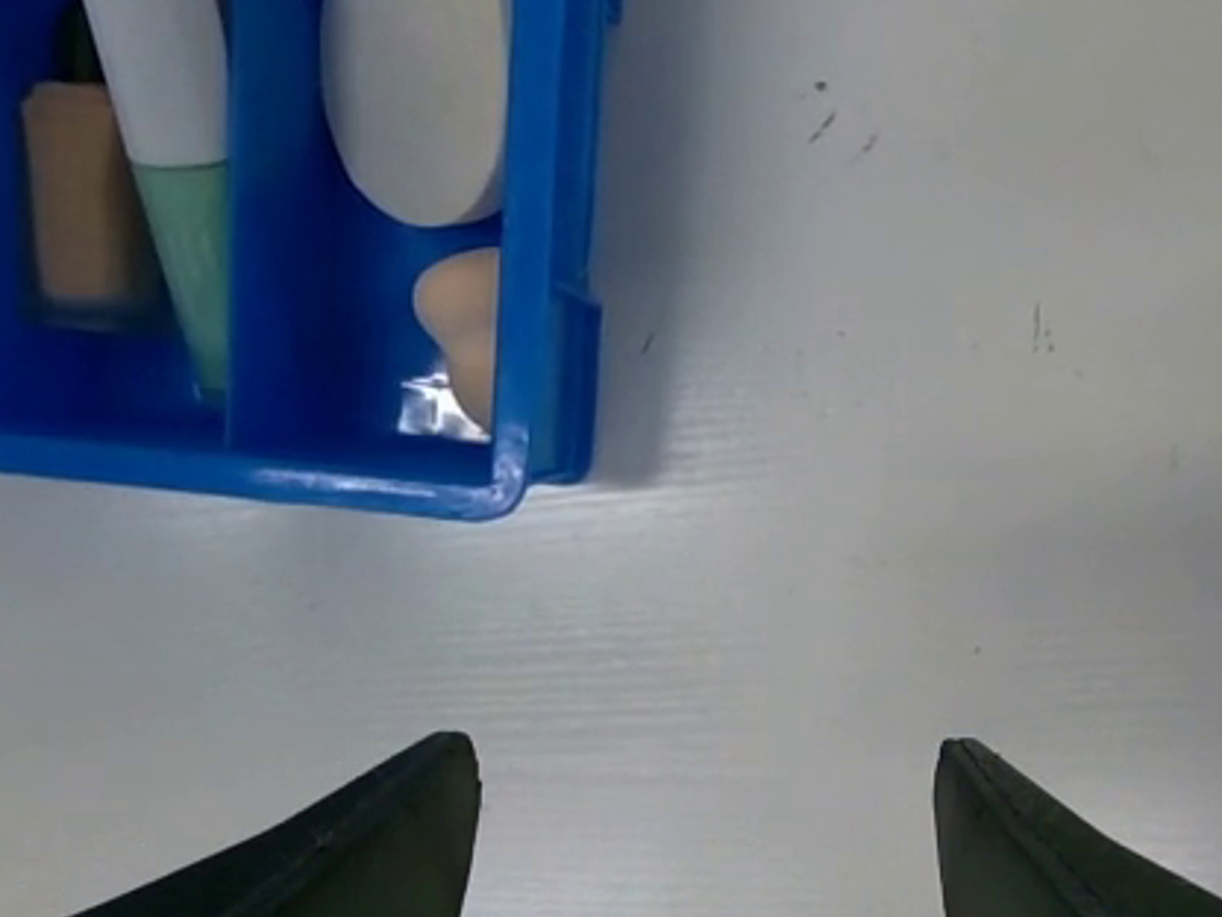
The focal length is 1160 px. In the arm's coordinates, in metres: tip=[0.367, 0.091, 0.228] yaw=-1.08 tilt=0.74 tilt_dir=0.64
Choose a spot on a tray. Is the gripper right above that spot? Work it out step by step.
Tray: pixel (550, 213)
Going straight down, the gripper lands at: (827, 581)
Gap right in the picture: about -0.059 m
Gap up in the picture: about 0.095 m
Picture right, in the arm's axes = (cos(yaw), sin(yaw)) = (cos(-1.08), sin(-1.08)) = (0.471, -0.882)
Picture up, in the arm's axes = (-sin(yaw), cos(yaw)) = (0.882, 0.471)
Move = gap right * picture right + gap up * picture up = -0.059 * (0.471, -0.882) + 0.095 * (0.882, 0.471) = (0.056, 0.097) m
New position = tip + move = (0.367, 0.091) + (0.056, 0.097) = (0.423, 0.188) m
Distance to move = sqrt(0.056^2 + 0.097^2) = 0.112 m
Lined up (within 0.02 m)? 0.112 >= 0.02, so no
